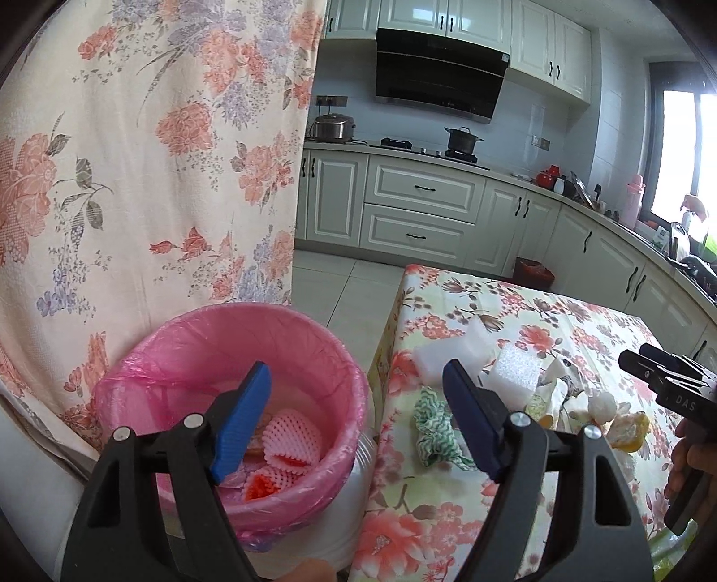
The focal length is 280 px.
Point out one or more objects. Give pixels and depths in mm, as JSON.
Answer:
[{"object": "flowered curtain", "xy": [148, 147], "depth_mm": 206}, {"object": "pink liner", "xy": [230, 377], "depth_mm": 346}, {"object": "green-and-white cloth", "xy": [433, 425], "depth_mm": 243}]

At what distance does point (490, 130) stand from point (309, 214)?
5.126 ft

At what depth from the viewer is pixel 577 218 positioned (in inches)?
48.27

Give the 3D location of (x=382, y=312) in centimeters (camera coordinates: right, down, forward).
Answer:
(13.8, 9.5, 146.4)

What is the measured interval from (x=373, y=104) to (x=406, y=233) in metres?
1.099

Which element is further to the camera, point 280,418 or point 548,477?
point 280,418

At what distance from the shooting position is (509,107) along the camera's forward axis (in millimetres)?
1569

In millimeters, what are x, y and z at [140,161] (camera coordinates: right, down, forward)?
(-233, -143, 202)

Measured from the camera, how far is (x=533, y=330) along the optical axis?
1.426ft

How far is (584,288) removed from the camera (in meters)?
1.137

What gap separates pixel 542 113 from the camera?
59.25 inches

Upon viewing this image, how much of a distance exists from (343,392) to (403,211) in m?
1.602

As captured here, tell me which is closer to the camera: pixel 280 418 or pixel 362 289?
pixel 280 418

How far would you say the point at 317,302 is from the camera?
1487mm

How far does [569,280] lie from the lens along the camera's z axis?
1.300 meters

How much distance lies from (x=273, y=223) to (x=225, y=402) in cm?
53.2

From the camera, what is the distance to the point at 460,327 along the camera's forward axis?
1.401ft
